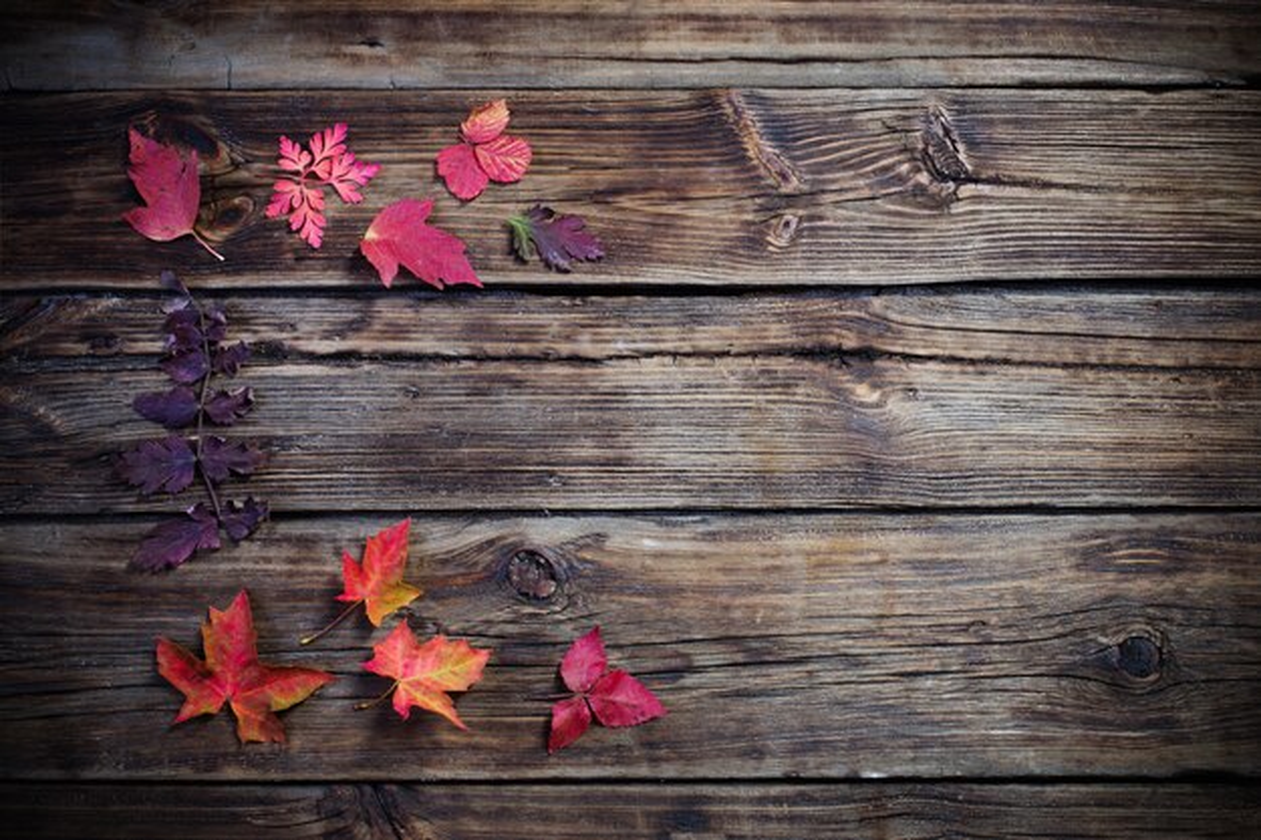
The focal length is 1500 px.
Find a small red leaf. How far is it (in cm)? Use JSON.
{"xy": [164, 190], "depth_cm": 89.9}
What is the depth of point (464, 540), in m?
0.891
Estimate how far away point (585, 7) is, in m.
0.925
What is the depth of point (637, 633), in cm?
88.8
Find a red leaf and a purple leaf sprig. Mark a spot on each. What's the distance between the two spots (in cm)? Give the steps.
Red leaf: at (236, 675), depth ≈ 87.4 cm
Purple leaf sprig: at (198, 446), depth ≈ 88.8 cm
Difference across the image ≈ 13.6 cm
Depth difference = 88.8 - 87.4 = 1.4 cm
Distance = √(difference across the image² + depth difference²) = √(13.6² + 1.4²) = 13.7 cm
